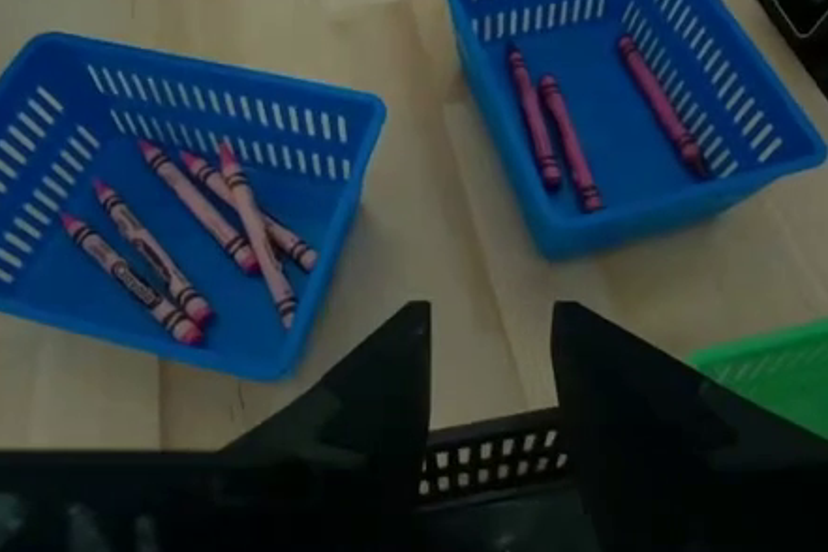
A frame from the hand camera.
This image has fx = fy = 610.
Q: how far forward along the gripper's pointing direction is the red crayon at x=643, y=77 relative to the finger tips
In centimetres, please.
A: about 21.4 centimetres
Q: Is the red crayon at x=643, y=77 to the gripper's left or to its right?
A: right
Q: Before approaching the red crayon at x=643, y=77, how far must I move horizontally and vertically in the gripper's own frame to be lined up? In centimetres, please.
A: right: 8.8 centimetres and up: 2.2 centimetres
